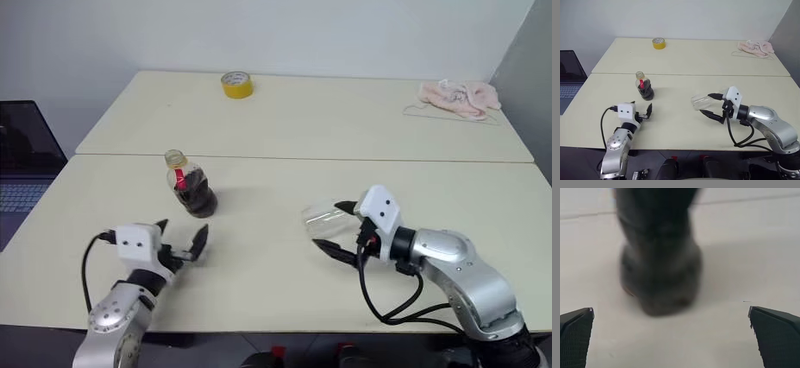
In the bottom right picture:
Input: How far away does the surface at x=779, y=340 sit from the point where this was shot?
Output: Looks like 8.3 cm.
Input: depth from camera for the surface at x=789, y=333
Output: Looks like 7.8 cm.
Input: Which one's nearer, the surface at x=573, y=343 or the surface at x=627, y=307?
Output: The surface at x=573, y=343, I think.
Input: Estimate the distance from the camera to the surface at x=790, y=341.
Output: 7.7 cm or so.
